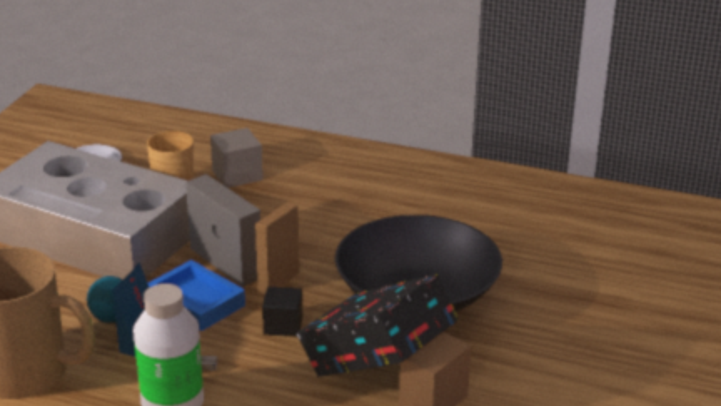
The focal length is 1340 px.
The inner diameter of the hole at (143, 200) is 0.041m.
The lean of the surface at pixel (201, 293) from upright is 89 degrees.
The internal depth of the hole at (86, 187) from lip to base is 0.011m.
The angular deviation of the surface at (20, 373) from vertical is 2 degrees.
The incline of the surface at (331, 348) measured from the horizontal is 90 degrees.
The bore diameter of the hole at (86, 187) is 0.038m.
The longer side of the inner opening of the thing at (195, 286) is 0.061m.
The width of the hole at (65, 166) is 0.044m.
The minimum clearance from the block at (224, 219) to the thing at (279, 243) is 0.012m.
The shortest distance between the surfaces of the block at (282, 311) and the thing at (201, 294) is 0.025m.
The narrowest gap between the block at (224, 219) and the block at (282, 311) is 0.052m.
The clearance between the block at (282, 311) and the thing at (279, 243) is 0.029m.
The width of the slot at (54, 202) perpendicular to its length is 0.020m.
